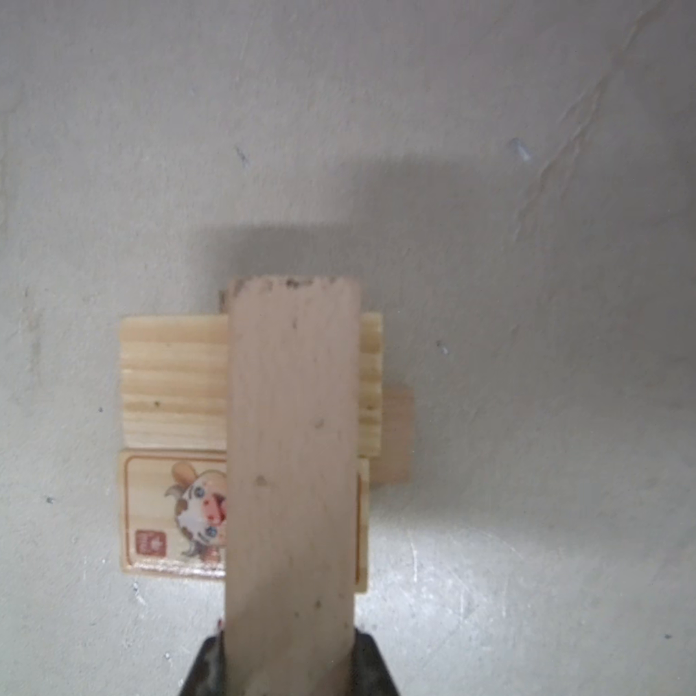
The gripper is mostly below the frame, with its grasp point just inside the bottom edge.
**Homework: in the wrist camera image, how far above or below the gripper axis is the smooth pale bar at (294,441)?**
up 1.7 in

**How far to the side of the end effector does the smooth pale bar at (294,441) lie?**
right 0.1 in

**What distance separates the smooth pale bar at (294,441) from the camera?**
3.3 in

